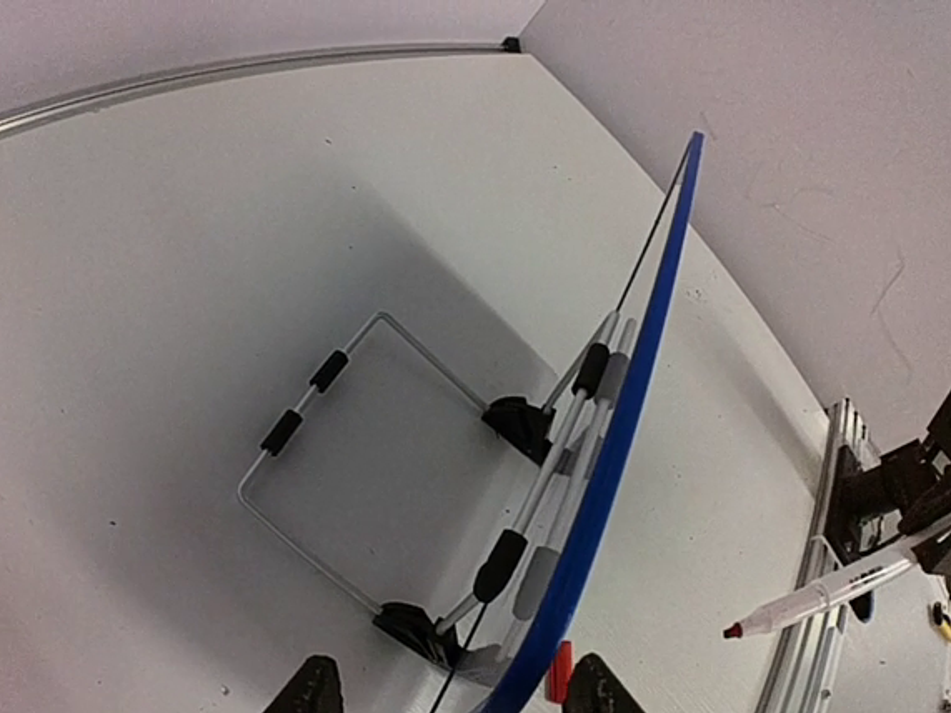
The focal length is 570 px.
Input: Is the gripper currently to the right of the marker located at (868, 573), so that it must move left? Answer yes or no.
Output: No
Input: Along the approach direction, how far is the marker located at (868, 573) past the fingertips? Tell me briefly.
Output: The approach depth from the fingertips to the marker located at (868, 573) is about 0.033m.
